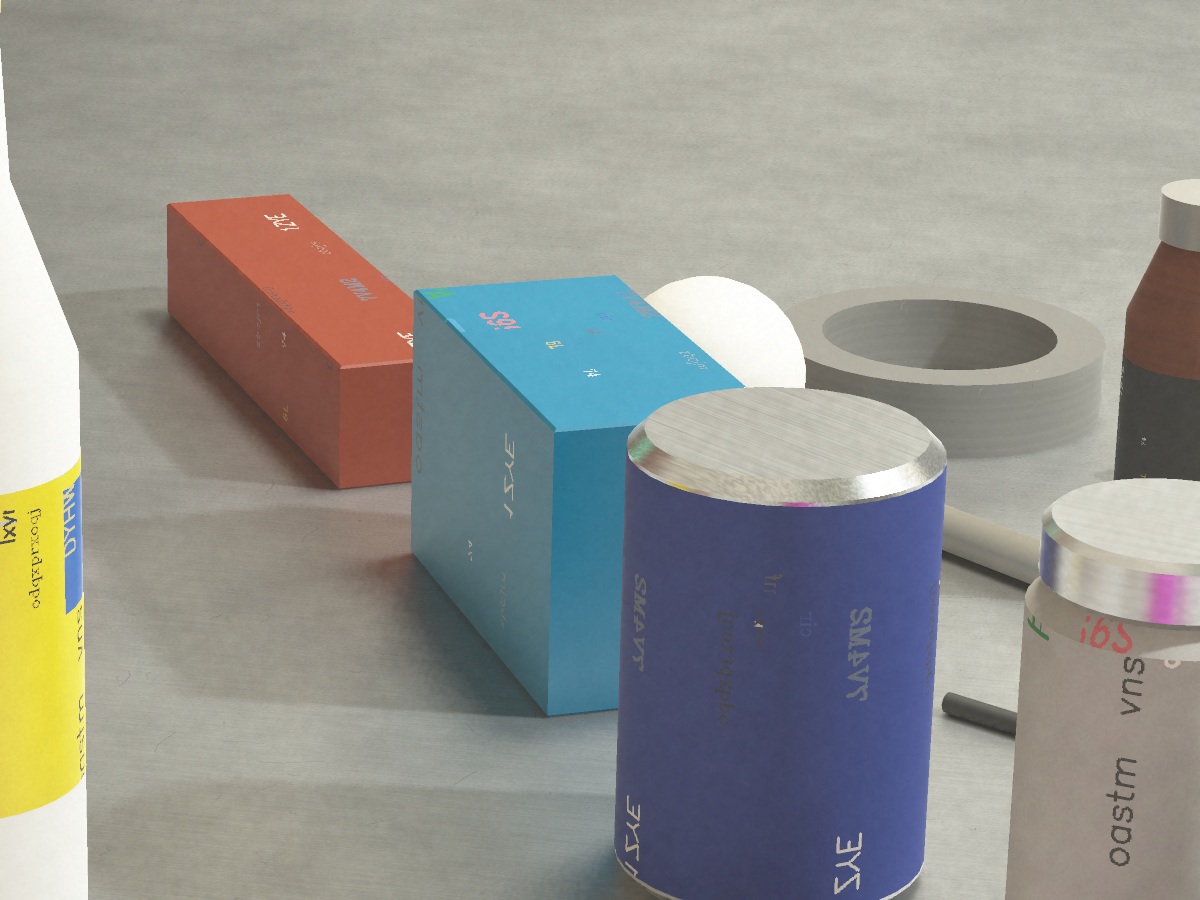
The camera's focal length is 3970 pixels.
How big is the depth gap between the surface at (989,196) and the can located at (777,646)? No need to be exact.
Answer:
In this image, the surface at (989,196) is behind the can located at (777,646) by roughly 64 cm.
Guess how far the surface at (1185,367) is from the lens. No need to be exact.
Answer:
The estimated depth of the surface at (1185,367) from the camera is 109 cm.
Depth check: which is nearer the camera, the box located at (299,329) or the surface at (519,221)?
Answer:
Of the box located at (299,329) and the surface at (519,221), the camera is closer to the box located at (299,329).
Does the surface at (1165,887) lie farther from the camera than the surface at (120,750)? (Y/N)
Answer:
N
